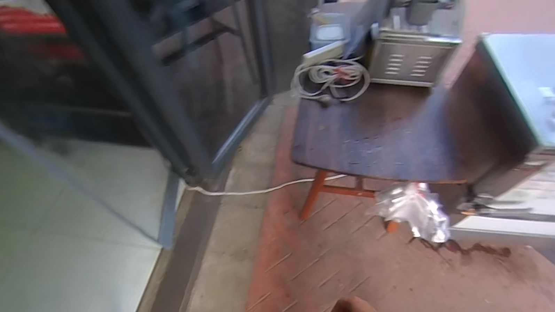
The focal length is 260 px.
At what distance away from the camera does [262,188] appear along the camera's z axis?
168.1cm

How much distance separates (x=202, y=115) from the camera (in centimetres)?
187.0

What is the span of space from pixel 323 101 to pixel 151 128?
0.790 meters

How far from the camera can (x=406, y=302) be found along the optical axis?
51.26 inches

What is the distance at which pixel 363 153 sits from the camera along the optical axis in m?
0.907

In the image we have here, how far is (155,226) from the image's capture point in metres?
1.349

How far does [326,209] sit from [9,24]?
1761 mm

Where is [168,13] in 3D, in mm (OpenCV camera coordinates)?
(-598, -783, 1419)

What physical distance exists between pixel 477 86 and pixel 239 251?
1.381 m

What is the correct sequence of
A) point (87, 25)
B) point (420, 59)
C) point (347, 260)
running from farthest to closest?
point (347, 260) → point (420, 59) → point (87, 25)

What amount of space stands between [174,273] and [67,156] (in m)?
1.123

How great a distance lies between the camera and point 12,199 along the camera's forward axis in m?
1.488

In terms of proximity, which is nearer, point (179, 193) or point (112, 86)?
point (112, 86)

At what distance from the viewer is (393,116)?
98.7cm

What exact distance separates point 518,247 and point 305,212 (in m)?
1.134

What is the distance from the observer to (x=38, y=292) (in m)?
1.340

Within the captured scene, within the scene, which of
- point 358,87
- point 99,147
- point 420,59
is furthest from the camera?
point 99,147

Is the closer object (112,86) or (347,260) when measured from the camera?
(112,86)

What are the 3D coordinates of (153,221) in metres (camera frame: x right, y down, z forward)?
(-0.646, 0.342, 1.347)

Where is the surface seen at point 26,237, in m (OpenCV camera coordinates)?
(-1.444, 0.469, 1.489)

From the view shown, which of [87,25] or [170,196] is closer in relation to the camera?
[87,25]

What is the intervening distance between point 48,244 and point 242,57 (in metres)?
1.732

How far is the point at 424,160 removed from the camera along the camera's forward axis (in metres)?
0.890
